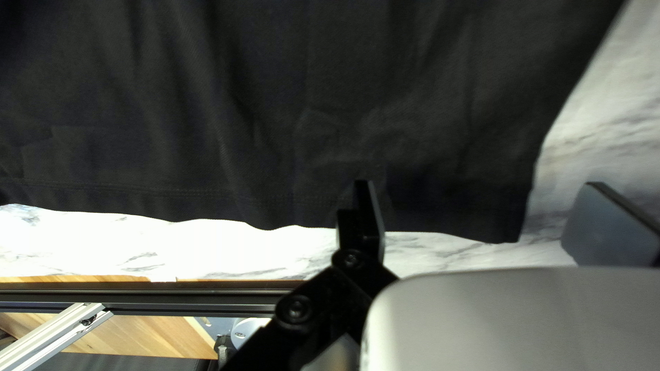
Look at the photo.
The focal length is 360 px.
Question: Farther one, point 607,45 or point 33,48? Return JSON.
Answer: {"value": "point 33,48"}

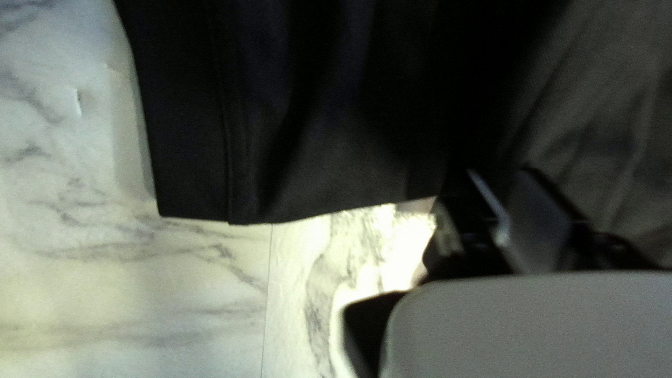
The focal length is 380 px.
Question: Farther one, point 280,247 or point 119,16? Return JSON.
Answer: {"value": "point 280,247"}

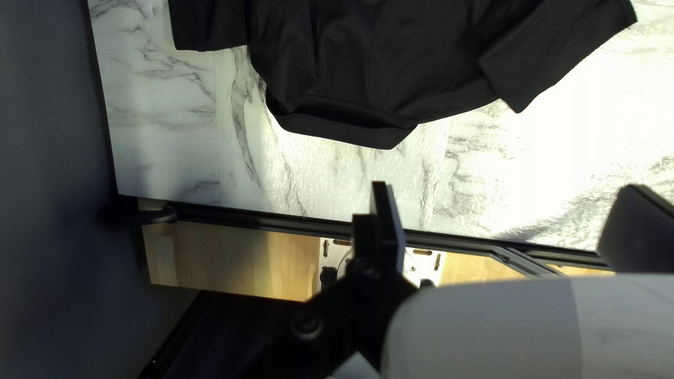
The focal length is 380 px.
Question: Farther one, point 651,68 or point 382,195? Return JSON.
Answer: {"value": "point 651,68"}

